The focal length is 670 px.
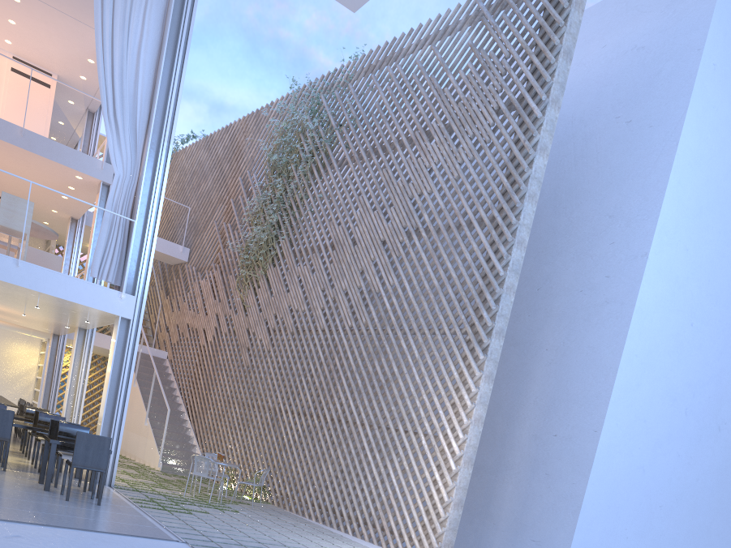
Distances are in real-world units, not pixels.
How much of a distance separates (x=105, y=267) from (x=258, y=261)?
2.56 metres

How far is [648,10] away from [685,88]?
0.89 meters

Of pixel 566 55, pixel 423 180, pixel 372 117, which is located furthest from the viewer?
pixel 372 117

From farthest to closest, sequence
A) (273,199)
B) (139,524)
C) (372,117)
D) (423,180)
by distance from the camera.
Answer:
(273,199)
(372,117)
(423,180)
(139,524)

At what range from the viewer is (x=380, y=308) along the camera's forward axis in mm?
5758

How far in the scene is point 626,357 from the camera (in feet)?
16.3

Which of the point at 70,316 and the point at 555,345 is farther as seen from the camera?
the point at 70,316

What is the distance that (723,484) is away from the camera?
220 inches

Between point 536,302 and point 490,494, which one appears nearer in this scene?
point 490,494

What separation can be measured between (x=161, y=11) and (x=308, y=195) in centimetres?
202

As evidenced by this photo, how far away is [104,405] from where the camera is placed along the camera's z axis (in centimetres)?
497

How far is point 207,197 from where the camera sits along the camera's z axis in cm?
949

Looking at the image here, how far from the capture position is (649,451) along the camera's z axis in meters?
5.08

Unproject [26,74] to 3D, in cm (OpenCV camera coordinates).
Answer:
(-340, -182, 813)

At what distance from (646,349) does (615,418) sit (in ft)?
1.84

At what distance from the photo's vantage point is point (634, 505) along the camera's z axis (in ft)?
16.3

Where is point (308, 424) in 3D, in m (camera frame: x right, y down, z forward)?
(-0.53, 1.30, 6.17)

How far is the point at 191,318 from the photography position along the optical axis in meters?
8.77

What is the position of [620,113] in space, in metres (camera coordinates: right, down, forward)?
(1.95, -1.13, 5.93)

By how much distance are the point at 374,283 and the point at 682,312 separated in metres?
2.42

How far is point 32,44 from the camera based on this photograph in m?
7.80

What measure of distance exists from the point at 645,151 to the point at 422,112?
1730 mm
